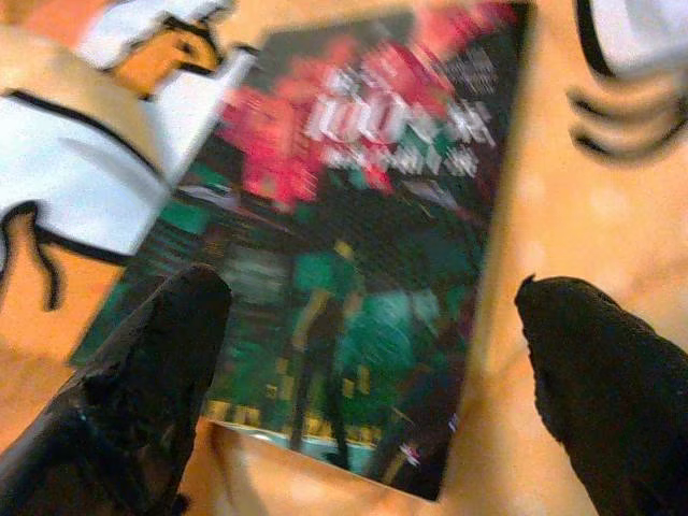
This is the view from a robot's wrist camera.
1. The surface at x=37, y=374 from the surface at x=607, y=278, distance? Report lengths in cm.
About 22.3 centimetres.
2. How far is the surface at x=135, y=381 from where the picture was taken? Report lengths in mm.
About 63 millimetres.
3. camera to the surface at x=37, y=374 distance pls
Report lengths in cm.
About 18.5 centimetres.
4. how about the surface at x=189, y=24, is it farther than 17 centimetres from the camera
Yes.
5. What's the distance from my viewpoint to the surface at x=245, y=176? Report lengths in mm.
About 210 millimetres.
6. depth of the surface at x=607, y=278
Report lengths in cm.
About 14.0 centimetres.
